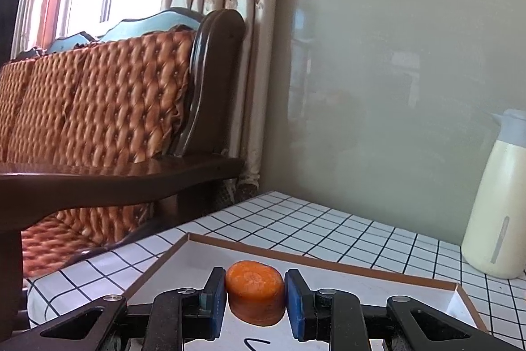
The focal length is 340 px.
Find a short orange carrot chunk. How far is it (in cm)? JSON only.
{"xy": [255, 292], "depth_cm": 13.0}
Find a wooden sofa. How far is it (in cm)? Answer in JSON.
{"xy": [78, 138], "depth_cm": 81.7}
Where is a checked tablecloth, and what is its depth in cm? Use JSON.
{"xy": [346, 227], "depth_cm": 58.9}
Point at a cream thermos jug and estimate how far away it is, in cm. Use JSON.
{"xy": [510, 201], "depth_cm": 41.0}
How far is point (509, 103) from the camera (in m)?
0.485
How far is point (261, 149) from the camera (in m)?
0.773
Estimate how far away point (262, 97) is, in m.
0.737
